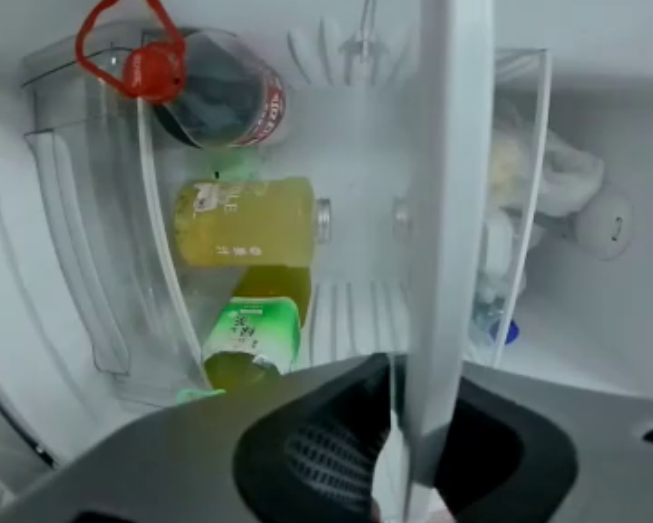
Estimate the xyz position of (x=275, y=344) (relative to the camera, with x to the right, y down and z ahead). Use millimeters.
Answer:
(-59, 94, 316)

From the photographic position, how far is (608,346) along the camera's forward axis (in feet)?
0.90

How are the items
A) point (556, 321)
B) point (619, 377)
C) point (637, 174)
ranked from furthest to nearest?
point (556, 321) > point (619, 377) > point (637, 174)

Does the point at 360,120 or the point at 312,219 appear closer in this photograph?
the point at 312,219

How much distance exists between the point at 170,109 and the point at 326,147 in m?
0.32

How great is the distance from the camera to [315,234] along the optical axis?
29.3cm

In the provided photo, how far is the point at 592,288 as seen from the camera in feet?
1.02

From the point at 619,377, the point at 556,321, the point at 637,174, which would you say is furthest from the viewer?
the point at 556,321

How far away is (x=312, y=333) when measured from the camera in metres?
0.45

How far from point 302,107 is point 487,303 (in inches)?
17.48

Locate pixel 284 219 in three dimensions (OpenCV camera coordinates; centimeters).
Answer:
(-4.1, -4.0, 27.1)

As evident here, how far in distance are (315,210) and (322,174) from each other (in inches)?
8.97

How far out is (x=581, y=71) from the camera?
0.17m

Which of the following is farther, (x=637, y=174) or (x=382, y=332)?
(x=382, y=332)

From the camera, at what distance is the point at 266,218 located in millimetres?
271

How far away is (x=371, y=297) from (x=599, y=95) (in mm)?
530

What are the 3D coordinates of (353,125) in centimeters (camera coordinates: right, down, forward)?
(4.0, -23.7, 44.2)

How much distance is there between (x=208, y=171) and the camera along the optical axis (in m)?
0.34

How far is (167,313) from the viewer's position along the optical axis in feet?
1.29

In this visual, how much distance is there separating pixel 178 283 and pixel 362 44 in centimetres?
31.4

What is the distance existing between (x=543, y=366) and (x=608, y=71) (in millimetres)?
403

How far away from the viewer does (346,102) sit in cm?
42.5
